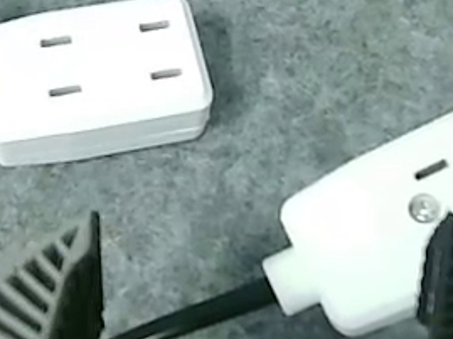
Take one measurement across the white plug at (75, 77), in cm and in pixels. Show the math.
Actual size ≈ 3.4 cm
Edges: (64, 11), (89, 157)
Apparent size = √((89 − 64)² + (157 − 11)²) = 148 px
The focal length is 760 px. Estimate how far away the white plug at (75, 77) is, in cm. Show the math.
Distance = focal length × actual size / apparent size = 760 × 3.4 / 148 = 17.5 cm
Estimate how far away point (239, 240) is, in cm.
17.1
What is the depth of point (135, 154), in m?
0.185
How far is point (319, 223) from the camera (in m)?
0.149
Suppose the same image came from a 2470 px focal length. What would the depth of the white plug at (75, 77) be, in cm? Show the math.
Distance = focal length × actual size / apparent size = 2470 × 3.4 / 148 = 56.7 cm
